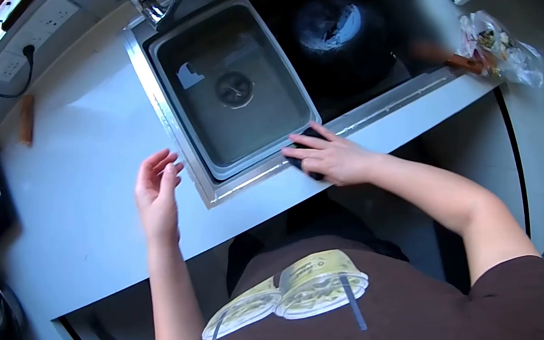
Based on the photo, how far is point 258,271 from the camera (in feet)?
1.287

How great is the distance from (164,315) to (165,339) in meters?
0.038

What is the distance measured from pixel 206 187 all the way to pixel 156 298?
251mm

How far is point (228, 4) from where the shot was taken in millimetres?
502

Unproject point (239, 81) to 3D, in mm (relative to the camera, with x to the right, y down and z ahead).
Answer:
(-76, -214, 623)

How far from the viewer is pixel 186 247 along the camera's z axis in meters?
0.525

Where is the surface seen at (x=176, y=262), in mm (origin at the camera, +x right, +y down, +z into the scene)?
(-129, 125, 334)

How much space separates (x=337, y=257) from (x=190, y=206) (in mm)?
362

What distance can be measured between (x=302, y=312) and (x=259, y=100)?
51.4cm

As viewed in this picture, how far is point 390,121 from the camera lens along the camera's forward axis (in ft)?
1.741

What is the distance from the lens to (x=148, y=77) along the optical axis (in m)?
0.500

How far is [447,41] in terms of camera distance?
1.709ft

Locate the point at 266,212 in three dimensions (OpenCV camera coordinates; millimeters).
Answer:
(-11, 82, 520)

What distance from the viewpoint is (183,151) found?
51.5 centimetres

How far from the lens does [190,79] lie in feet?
2.543

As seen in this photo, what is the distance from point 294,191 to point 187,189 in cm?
21.2

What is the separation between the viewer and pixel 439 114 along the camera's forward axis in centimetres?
54.2
